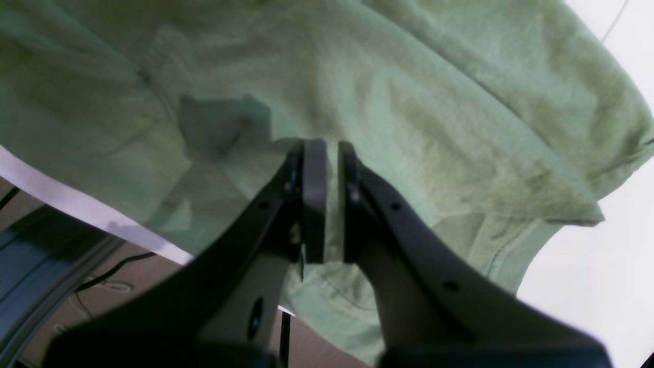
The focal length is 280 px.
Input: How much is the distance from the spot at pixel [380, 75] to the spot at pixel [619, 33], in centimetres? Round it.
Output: roughly 15 cm
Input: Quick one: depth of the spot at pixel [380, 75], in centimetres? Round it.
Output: roughly 14 cm
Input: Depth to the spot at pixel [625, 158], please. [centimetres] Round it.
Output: roughly 17 cm
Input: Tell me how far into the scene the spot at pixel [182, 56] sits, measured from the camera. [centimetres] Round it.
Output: roughly 14 cm
